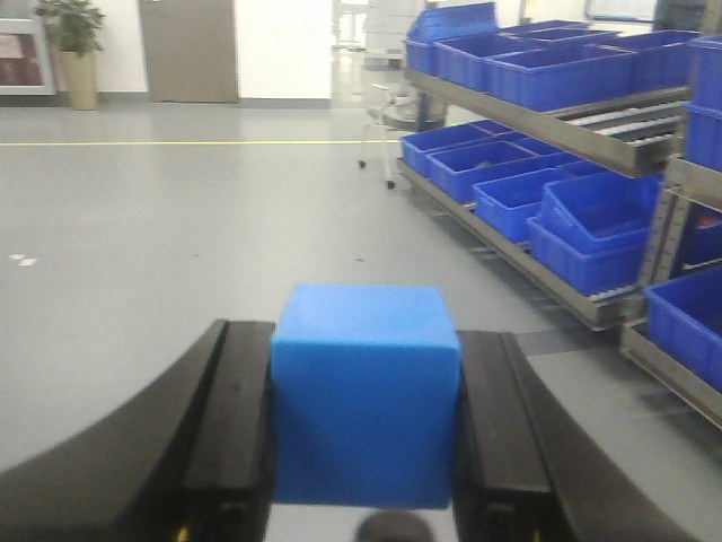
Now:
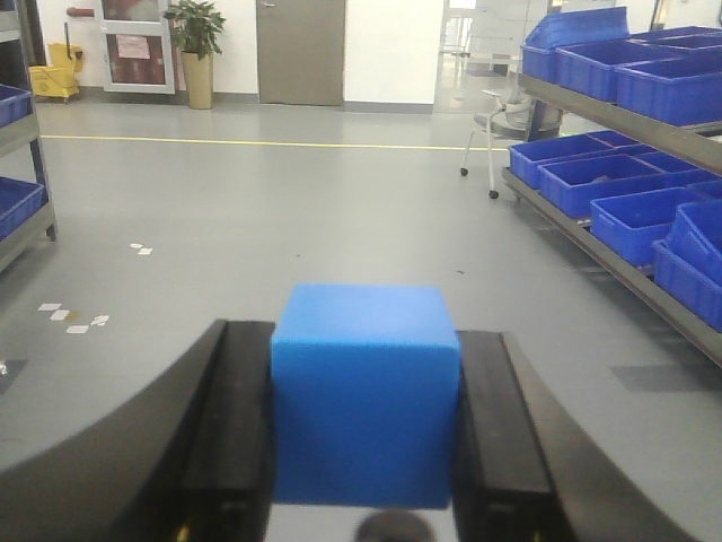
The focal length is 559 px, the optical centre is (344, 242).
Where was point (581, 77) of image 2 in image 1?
[457, 69]
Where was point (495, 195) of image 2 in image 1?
[392, 185]
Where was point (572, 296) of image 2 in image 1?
[463, 275]
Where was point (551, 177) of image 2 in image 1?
[438, 165]
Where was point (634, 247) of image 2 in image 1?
[512, 225]
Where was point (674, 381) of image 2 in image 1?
[552, 343]
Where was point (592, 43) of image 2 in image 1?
[466, 37]
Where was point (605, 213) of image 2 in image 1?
[485, 196]
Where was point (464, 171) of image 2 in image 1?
[361, 163]
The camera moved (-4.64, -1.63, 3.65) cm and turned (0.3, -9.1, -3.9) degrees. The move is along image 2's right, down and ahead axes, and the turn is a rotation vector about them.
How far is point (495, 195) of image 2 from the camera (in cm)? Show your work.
Same point in image 1: (392, 185)
Lens distortion: small
With the camera's turn undone = (392, 185) rotated by (-0.3, 9.1, 3.9) degrees = (487, 193)
Shift in x = 487 − 495 = -8 px, too small to triangulate
Estimated depth ≈ 336.0 cm
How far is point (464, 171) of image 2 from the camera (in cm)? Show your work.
Same point in image 1: (361, 163)
Lens distortion: small
With the camera's turn undone = (361, 163) rotated by (-0.3, 9.1, 3.9) degrees = (456, 169)
Shift in x = 456 − 464 = -8 px, too small to triangulate
Estimated depth ≈ 378.1 cm
